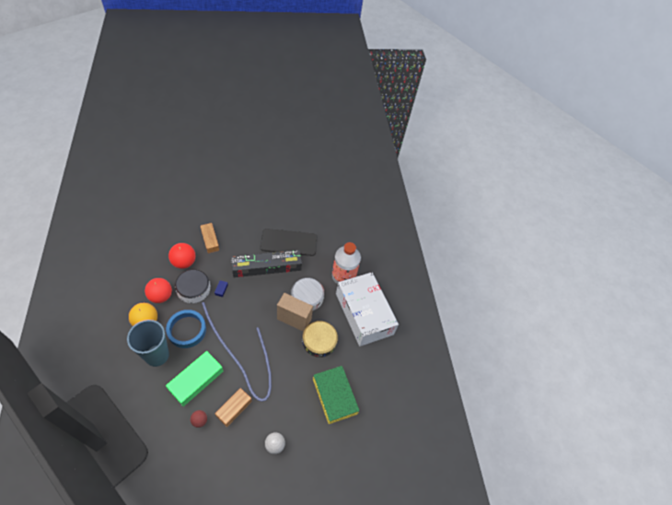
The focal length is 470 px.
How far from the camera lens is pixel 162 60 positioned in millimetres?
1739

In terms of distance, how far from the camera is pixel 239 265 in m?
1.236

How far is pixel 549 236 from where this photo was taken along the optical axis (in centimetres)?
257.0

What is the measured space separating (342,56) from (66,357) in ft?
4.696

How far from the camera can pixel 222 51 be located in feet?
5.922

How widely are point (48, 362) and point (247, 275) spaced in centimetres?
50.4

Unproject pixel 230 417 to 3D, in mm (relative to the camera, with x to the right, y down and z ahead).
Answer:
(-231, 363, 1029)

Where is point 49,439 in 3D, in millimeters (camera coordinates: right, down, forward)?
(-430, 280, 698)

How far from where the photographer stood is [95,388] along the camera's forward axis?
1051 mm

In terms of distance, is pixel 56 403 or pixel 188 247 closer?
pixel 56 403

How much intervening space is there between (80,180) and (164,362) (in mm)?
657

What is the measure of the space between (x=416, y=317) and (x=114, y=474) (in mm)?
779

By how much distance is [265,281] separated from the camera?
1.260 meters

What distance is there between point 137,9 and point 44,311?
1.362m

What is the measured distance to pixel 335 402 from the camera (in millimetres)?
1072

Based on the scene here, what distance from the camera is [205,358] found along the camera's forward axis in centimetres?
109.4

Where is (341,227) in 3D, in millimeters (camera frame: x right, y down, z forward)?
(17, -74, 1388)

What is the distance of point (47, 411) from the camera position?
0.763 metres

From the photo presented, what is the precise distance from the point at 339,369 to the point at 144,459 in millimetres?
460
